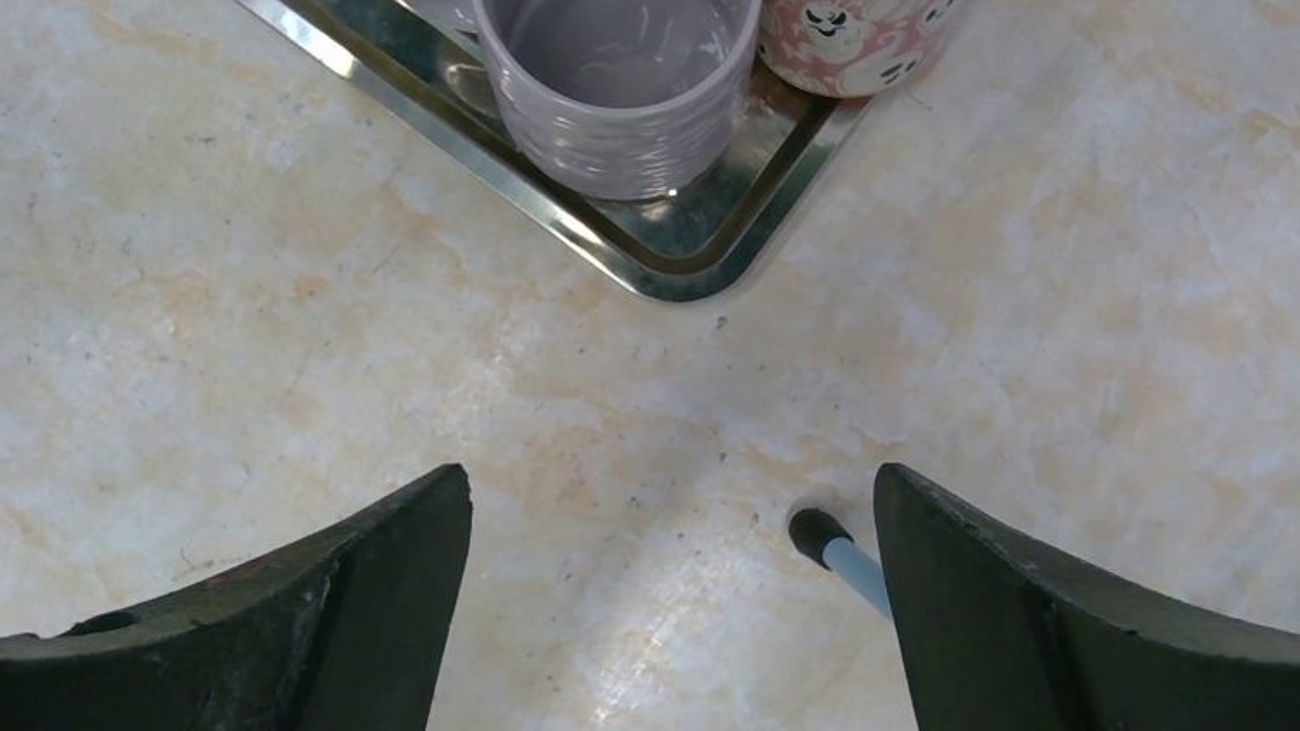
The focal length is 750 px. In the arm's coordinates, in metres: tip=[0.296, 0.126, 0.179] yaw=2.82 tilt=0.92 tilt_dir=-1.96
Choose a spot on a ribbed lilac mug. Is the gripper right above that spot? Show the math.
Ribbed lilac mug: pixel (618, 38)
Spot straight below the gripper: (645, 442)
Gap right in the picture ≈ -0.014 m
Gap up in the picture ≈ 0.167 m
Picture right, in the arm's axes = (cos(yaw), sin(yaw)) = (cos(2.82), sin(2.82)) = (-0.949, 0.316)
Picture up, in the arm's axes = (-sin(yaw), cos(yaw)) = (-0.316, -0.949)
Move = gap right · picture right + gap up · picture up = -0.014 · (-0.949, 0.316) + 0.167 · (-0.316, -0.949) = (-0.039, -0.163) m
New position = tip + move = (0.296, 0.126) + (-0.039, -0.163) = (0.257, -0.037) m
Distance to move = √((-0.039)² + (-0.163)²) = 0.168 m
Lined up (within 0.02 m)? 0.168 ≥ 0.02, so no
